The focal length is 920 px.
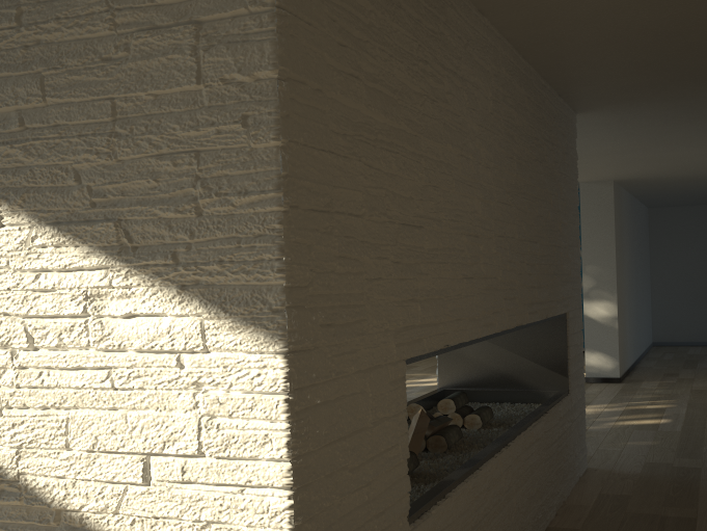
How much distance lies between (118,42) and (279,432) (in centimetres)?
80

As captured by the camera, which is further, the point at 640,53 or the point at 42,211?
the point at 640,53

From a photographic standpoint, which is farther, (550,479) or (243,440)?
(550,479)

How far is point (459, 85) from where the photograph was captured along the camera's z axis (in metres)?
2.81

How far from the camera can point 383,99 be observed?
215 cm

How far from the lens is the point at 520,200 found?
3.60 metres

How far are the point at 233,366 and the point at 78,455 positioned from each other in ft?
1.30

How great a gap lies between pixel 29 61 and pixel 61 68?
0.09m

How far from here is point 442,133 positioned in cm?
261

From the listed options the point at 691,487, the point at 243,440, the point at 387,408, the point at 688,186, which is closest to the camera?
the point at 243,440

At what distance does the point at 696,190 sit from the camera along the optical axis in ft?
34.3

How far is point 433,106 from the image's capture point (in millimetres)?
2528

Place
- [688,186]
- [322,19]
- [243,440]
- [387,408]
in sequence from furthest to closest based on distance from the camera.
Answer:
1. [688,186]
2. [387,408]
3. [322,19]
4. [243,440]

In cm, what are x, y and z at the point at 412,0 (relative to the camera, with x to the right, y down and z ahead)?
(15, -68, 239)

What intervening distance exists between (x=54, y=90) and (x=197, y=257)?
0.46 metres

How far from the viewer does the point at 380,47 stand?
7.04ft

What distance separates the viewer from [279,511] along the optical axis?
5.37 feet

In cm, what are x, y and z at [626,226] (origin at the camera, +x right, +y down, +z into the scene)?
(295, -42, 1000)

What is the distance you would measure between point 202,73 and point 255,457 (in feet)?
2.33

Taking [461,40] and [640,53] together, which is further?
[640,53]

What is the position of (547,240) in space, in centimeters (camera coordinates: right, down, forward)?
(86, -11, 412)

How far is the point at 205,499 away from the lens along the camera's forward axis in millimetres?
1696

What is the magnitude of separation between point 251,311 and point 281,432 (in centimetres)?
22
